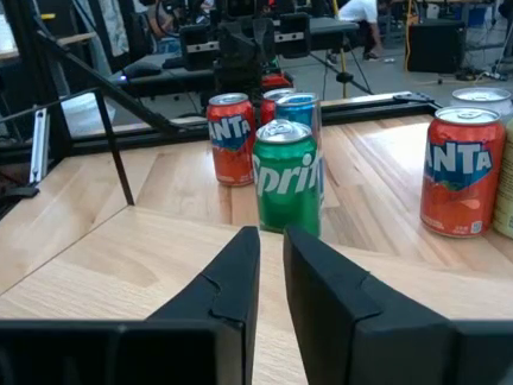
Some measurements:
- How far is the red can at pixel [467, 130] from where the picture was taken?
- Approximately 339 millimetres.
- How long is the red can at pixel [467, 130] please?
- I'd say 124 millimetres.
